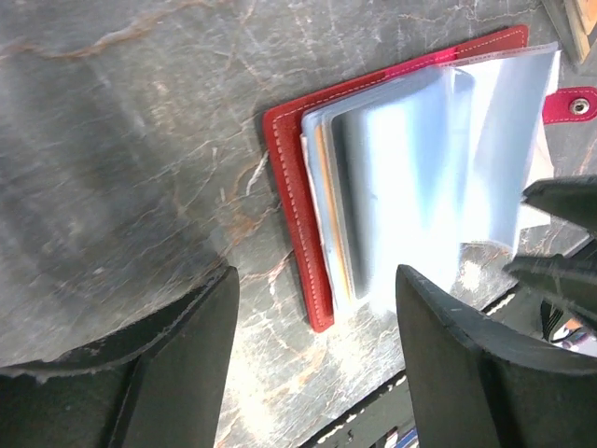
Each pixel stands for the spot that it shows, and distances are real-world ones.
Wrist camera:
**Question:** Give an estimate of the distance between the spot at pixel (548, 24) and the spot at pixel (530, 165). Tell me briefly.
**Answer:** Approximately 106 millimetres.

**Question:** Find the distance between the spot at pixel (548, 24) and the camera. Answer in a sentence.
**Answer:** The depth is 220 millimetres.

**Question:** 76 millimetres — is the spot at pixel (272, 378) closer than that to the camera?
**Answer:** no

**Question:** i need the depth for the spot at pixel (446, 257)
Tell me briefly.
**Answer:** Around 196 millimetres.

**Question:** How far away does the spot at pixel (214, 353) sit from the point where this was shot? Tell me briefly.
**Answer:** Approximately 115 millimetres.

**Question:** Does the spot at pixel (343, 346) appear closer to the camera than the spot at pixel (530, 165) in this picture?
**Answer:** no

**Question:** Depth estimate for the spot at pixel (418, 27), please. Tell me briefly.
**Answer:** Maybe 167 millimetres.

